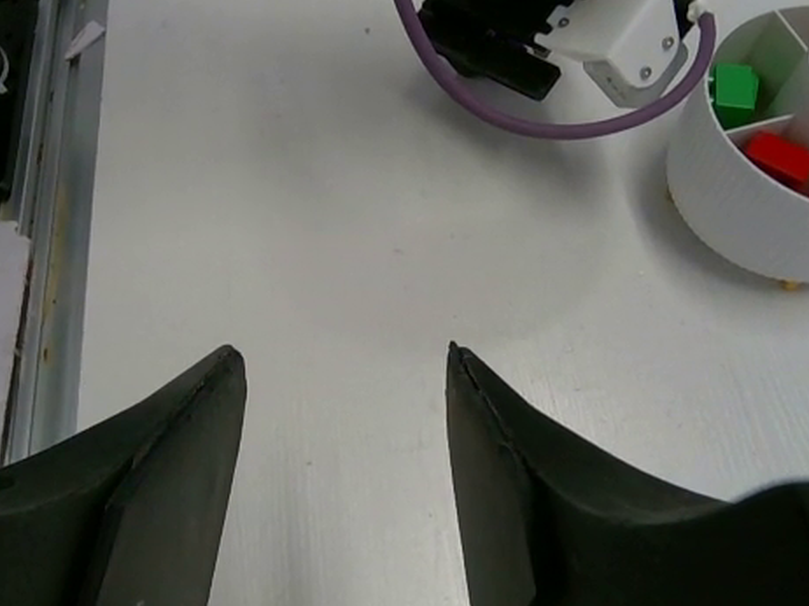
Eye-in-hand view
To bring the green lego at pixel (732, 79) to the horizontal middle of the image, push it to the left.
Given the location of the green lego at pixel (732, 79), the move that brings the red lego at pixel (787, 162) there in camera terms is 0.015 m left, 0.051 m up and 0.026 m forward.
